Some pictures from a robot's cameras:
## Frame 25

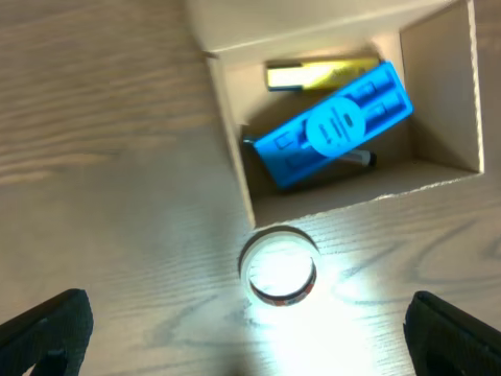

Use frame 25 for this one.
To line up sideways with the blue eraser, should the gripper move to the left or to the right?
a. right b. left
a
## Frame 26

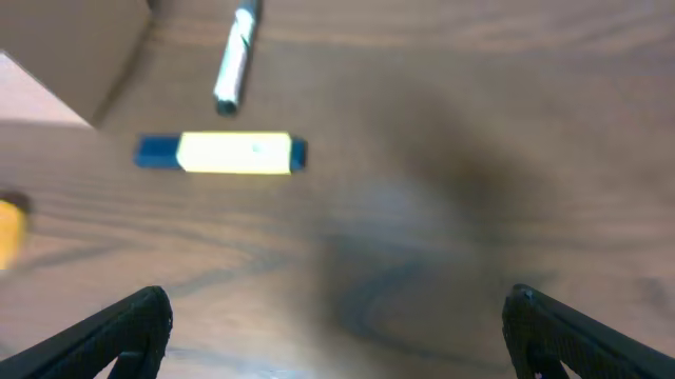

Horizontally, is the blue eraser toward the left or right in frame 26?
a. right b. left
b
